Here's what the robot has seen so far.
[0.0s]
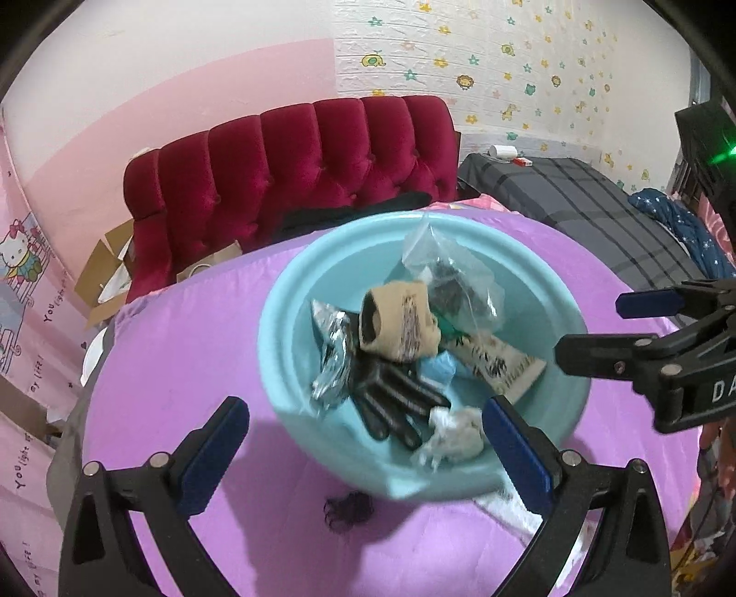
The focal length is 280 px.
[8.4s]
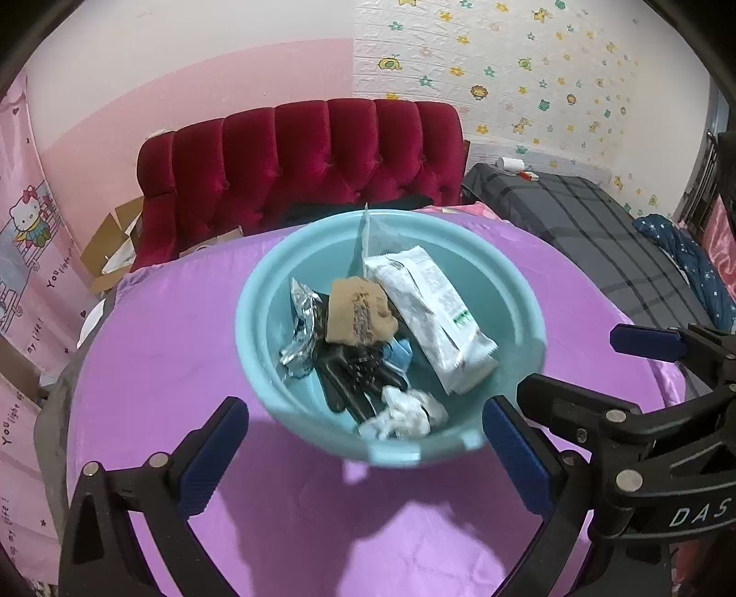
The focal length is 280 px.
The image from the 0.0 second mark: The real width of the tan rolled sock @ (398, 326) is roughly seven centimetres.
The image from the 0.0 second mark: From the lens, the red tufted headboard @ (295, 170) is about eighty-two centimetres away.
